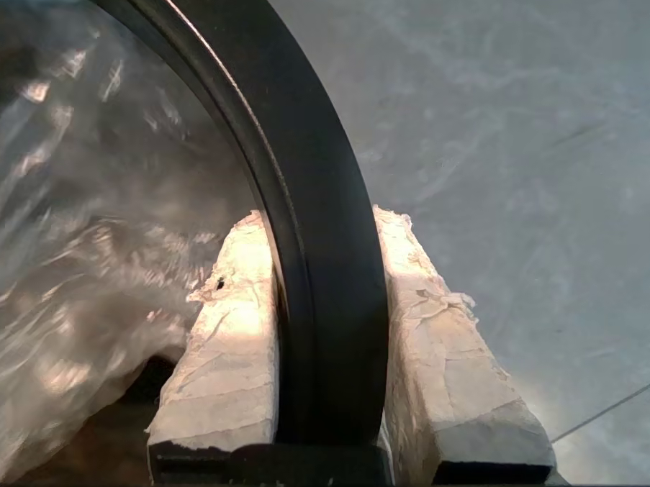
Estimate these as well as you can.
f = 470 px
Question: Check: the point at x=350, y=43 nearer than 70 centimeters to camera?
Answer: Yep.

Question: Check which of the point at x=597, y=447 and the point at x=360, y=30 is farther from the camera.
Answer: point at x=597, y=447

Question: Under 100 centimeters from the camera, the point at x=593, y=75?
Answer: Yep.

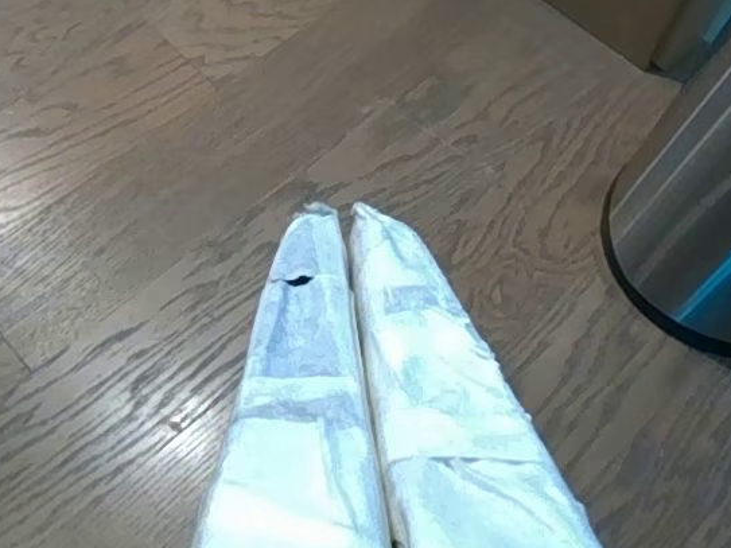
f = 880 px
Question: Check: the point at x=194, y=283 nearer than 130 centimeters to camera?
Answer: Yep.

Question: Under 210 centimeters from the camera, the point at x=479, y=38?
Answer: Yep.

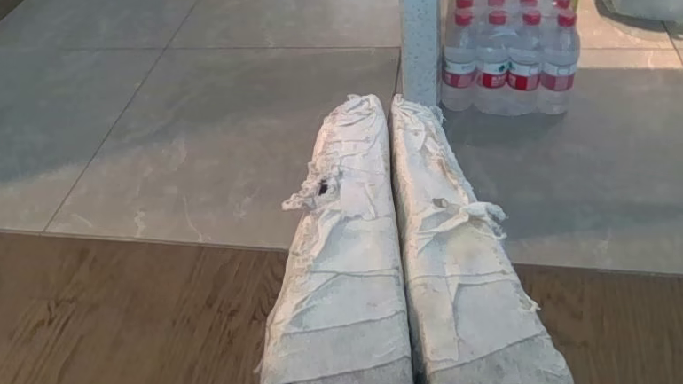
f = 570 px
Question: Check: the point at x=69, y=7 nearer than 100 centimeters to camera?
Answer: Nope.

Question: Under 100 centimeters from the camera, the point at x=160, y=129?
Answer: Nope.

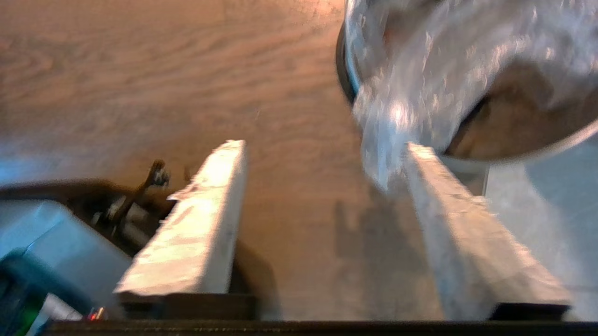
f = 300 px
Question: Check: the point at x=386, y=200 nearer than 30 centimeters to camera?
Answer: Nope.

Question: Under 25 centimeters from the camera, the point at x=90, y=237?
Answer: Nope.

